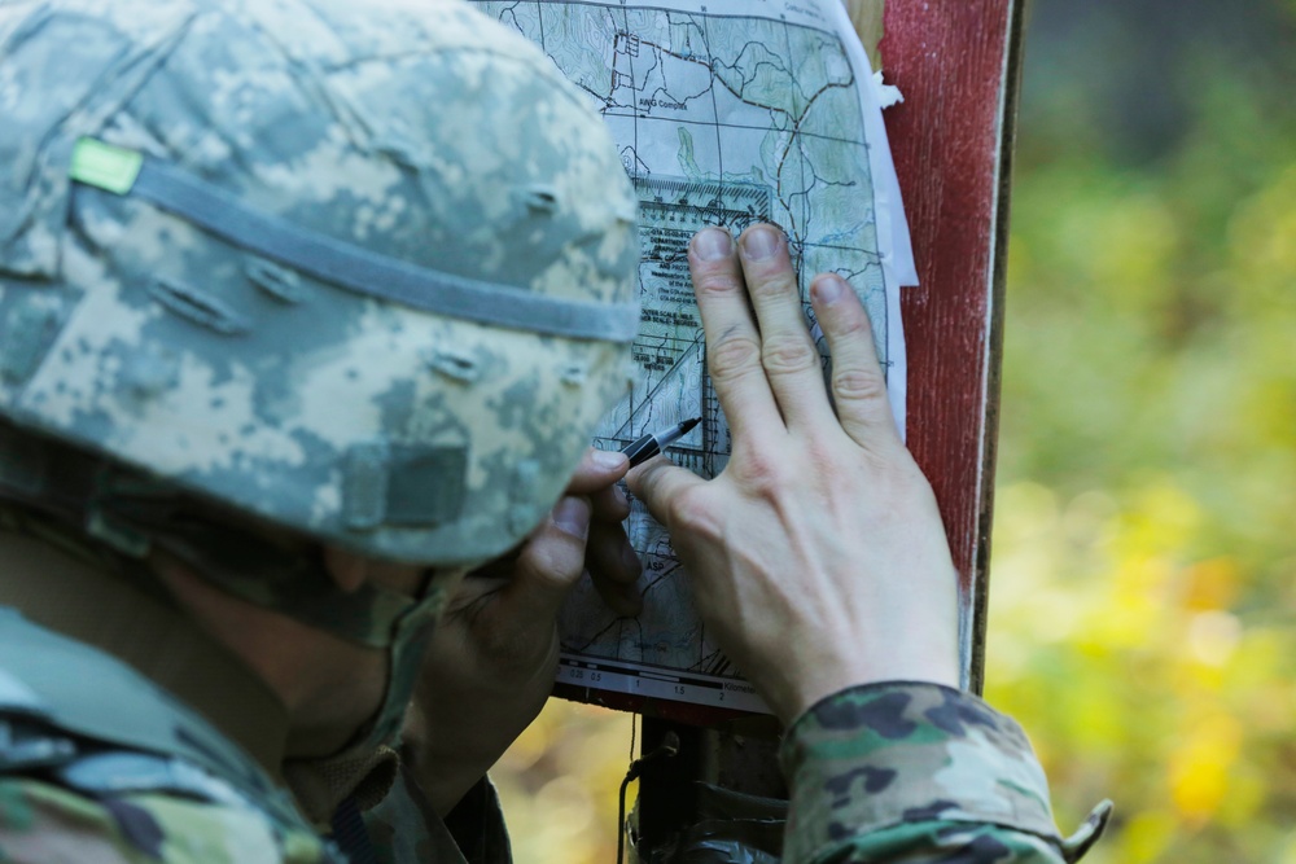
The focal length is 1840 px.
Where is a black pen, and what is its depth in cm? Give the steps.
Position in the image: (657, 442)
Opposite edges: (629, 456), (701, 419)
Apparent size = √((701 − 629)² + (456 − 419)²) = 81 px
Real size ≈ 3.3 cm
Depth = focal length × real size / apparent size = 1840 × 3.3 / 81 = 75.0 cm
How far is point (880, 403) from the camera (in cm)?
70.5
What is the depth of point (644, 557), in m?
0.761
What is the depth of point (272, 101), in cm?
54.4
